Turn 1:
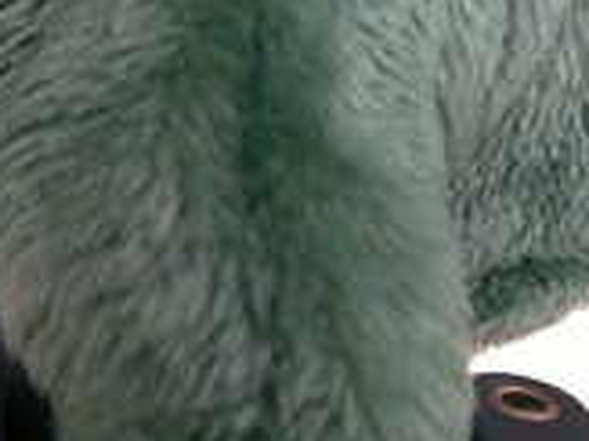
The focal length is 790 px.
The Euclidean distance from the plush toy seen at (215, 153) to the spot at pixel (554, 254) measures 0.050 m.
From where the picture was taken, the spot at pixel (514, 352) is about 0.119 m away.
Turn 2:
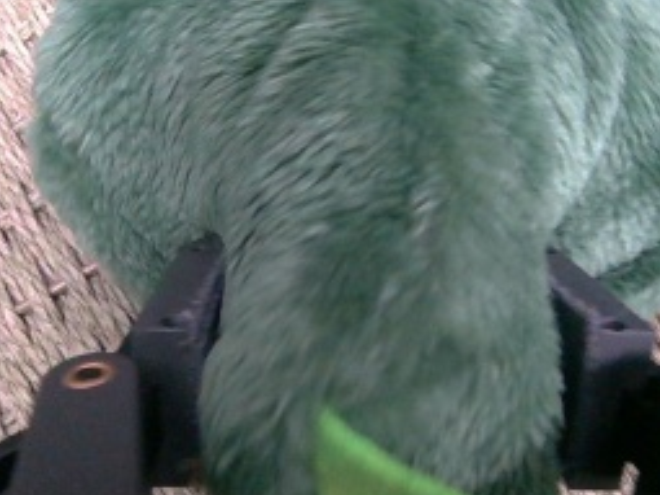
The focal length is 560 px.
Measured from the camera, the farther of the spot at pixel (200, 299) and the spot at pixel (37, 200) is the spot at pixel (37, 200).
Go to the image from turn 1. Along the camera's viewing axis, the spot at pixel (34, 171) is 0.068 m out.
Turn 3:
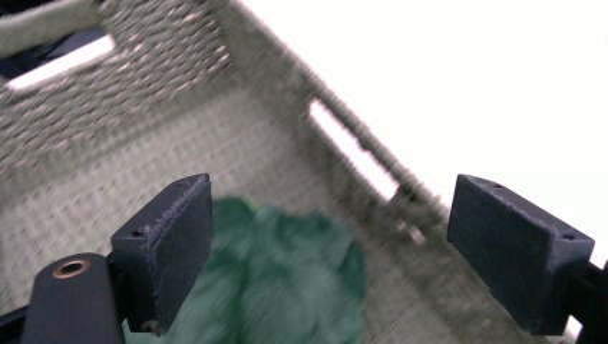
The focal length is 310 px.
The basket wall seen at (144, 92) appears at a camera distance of 0.297 m.
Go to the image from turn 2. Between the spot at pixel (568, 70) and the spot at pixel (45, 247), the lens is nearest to the spot at pixel (568, 70).
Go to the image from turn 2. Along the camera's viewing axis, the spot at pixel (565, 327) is 0.079 m out.
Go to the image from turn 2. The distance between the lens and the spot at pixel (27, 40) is 0.168 m.
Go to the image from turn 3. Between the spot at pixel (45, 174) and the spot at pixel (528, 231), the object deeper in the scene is the spot at pixel (45, 174).
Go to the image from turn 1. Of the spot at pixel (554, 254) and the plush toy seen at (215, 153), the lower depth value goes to the plush toy seen at (215, 153).
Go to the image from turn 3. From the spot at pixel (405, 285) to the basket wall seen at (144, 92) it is 0.288 m.
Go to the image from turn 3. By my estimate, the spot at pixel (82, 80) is 0.259 m from the camera.
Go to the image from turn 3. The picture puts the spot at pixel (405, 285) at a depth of 0.233 m.
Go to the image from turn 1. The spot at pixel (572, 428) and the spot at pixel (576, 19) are 0.042 m apart.
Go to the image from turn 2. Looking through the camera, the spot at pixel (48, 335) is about 0.151 m away.
